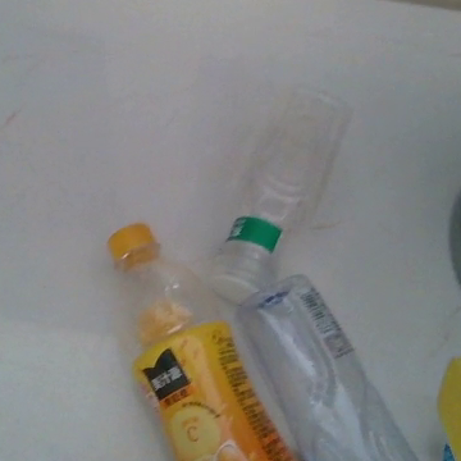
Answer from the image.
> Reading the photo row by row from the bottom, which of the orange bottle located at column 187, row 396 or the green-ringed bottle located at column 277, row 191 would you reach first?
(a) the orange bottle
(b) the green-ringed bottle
(a) the orange bottle
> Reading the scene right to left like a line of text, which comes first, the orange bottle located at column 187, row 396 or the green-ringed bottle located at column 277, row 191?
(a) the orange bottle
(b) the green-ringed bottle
(b) the green-ringed bottle
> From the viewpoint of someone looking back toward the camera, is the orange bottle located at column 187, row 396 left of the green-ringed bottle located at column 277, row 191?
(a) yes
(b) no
(b) no
